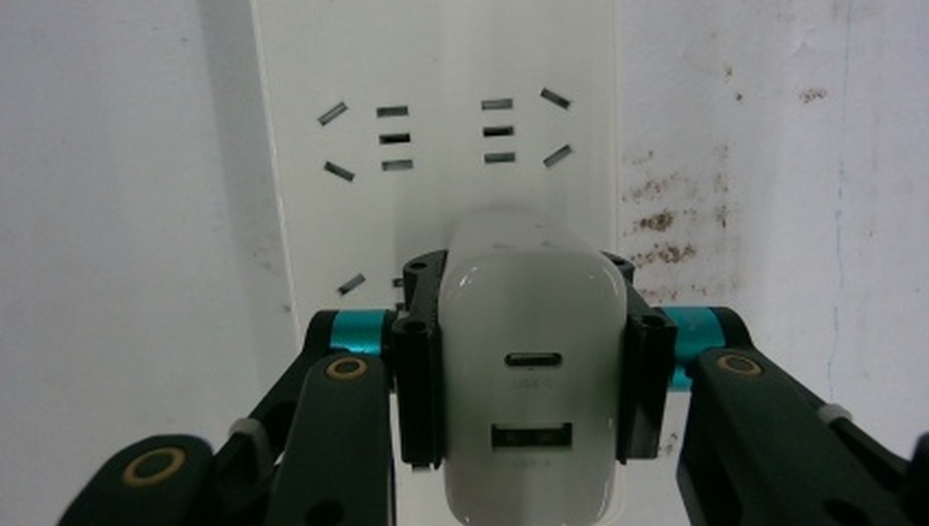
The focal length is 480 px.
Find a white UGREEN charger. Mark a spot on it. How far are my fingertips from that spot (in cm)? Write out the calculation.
Where the fingertips would meet: pixel (501, 290), depth ≈ 11.2 cm
White UGREEN charger: pixel (533, 290), depth ≈ 7.6 cm
Forward = object depth − fingertip depth = 7.6 − 11.2 = -3.6 cm
Right of the fingertips ≈ 0.2 cm
Down from the fingertips ≈ -0.2 cm
Straight-line distance = √(forward² + right² + down²) = √((-3.6)² + 0.2² + (-0.2)²) = 3.6 cm
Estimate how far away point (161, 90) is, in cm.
13.8
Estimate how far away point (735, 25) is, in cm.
14.1
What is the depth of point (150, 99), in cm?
13.9
